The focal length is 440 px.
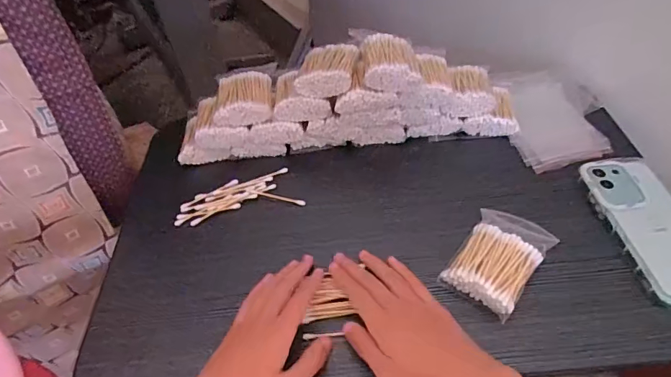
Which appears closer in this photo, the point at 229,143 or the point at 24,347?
the point at 229,143

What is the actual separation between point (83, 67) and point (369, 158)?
1.090 feet

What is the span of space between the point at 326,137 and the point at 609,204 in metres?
0.306

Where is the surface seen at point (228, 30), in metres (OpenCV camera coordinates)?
(-0.408, -0.603, 1.679)

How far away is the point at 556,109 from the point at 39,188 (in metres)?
0.619

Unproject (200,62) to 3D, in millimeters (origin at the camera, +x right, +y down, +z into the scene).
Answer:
(-337, -314, 1099)

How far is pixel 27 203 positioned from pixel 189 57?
0.665 meters

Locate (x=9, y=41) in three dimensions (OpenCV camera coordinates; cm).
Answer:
(-29.7, -13.4, 40.1)

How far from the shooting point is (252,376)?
1.116ft

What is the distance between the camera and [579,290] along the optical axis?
407 mm

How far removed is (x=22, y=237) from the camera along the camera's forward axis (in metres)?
0.514

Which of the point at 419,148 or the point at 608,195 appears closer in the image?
the point at 608,195

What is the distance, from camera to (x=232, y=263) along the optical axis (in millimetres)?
502

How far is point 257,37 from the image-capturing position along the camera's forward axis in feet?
5.640

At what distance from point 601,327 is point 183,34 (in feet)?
3.306

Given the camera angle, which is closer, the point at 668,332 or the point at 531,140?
the point at 668,332

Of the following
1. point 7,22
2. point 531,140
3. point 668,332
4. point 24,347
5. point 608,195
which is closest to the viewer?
point 668,332

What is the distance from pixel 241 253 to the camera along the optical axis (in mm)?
504

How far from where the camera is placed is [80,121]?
19.23 inches

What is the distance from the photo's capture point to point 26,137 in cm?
45.9

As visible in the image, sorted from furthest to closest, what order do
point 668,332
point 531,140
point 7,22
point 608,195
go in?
point 531,140 → point 608,195 → point 7,22 → point 668,332

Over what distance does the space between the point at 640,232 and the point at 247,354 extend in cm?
37.6

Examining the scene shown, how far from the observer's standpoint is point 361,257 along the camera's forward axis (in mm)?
430
